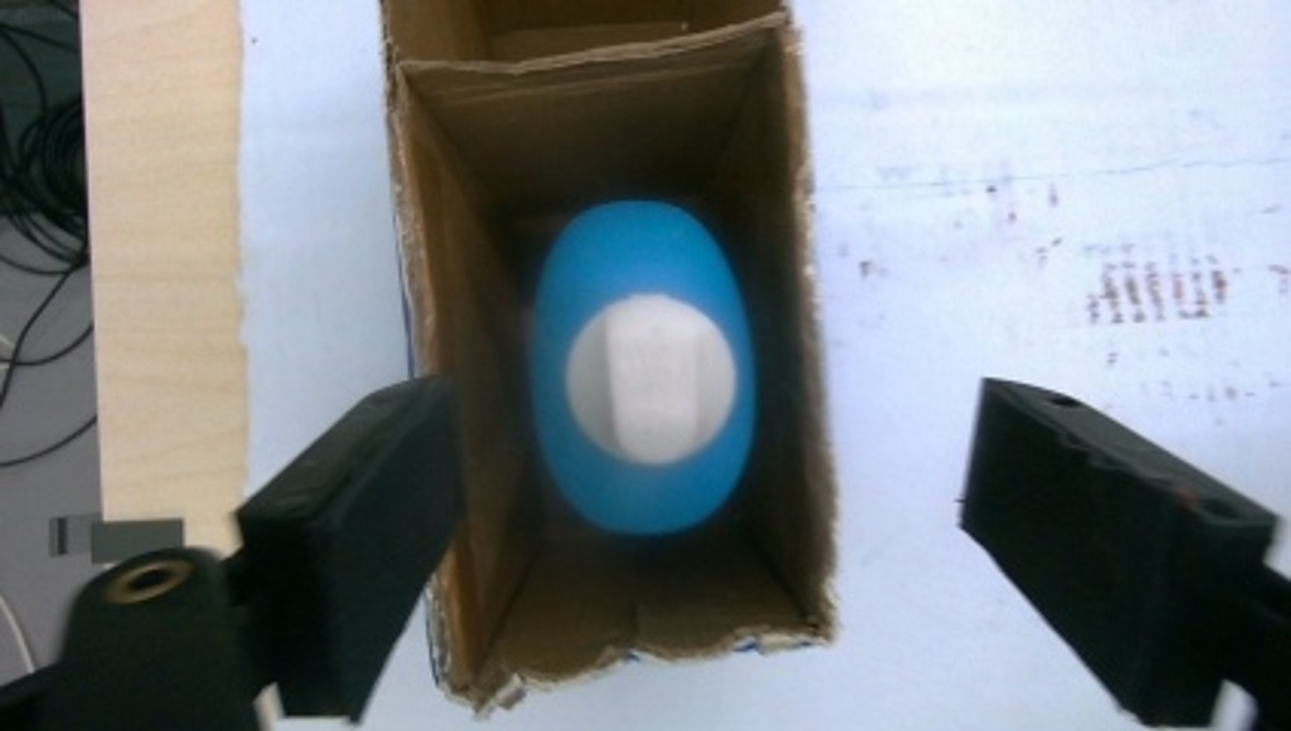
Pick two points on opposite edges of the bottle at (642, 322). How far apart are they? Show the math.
Physical span ≈ 8.3 cm
Endpoints: (642, 202), (642, 534)
Span in the image = 534 - 202 = 332 px
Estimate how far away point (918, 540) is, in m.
0.322
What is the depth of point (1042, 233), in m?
0.329
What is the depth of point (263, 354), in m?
0.327
